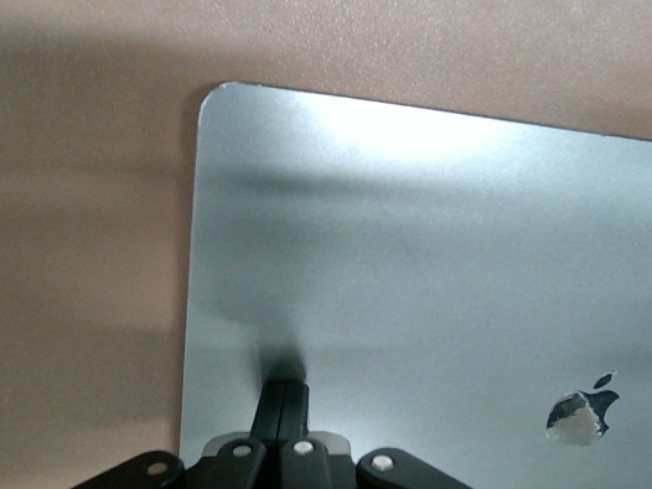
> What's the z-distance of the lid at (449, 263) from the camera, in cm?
16.2 cm.
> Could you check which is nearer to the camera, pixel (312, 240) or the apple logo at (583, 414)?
Pixel (312, 240).
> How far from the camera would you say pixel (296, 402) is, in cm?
14.8 cm.
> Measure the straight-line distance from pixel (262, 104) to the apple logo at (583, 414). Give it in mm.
185 mm.
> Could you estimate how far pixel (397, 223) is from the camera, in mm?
152 mm.
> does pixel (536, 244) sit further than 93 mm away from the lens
Yes.
